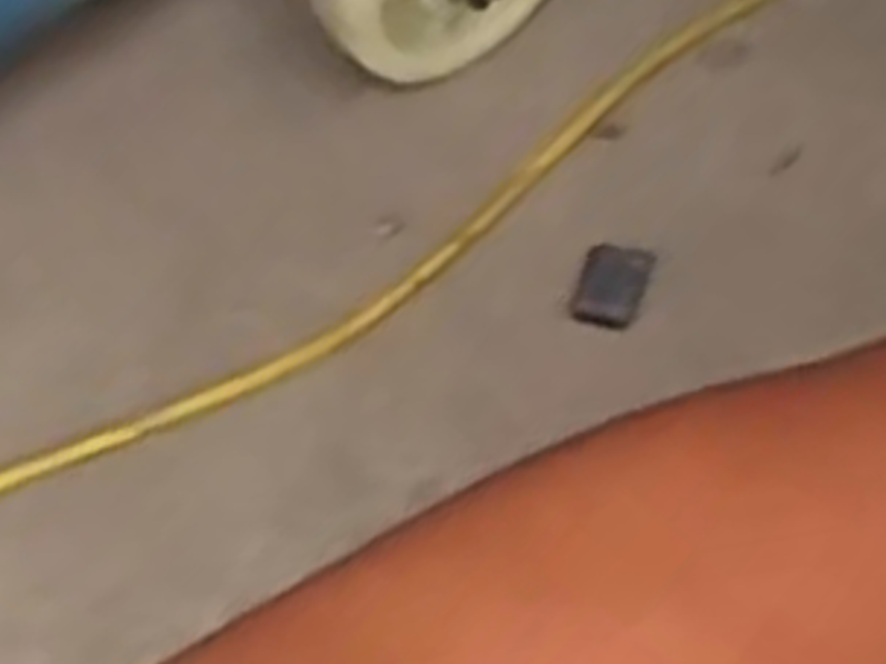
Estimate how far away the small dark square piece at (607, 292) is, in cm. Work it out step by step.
Edge pixels: (624, 246), (597, 327)
Actual size: about 4.0 cm
Size in pixels = sqrt((624 - 597)^2 + (327 - 246)^2) = 85 px
Focal length: about 2030 px
Depth = focal length * actual size / size in pixels = 2030 * 4.0 / 85 = 95.5 cm
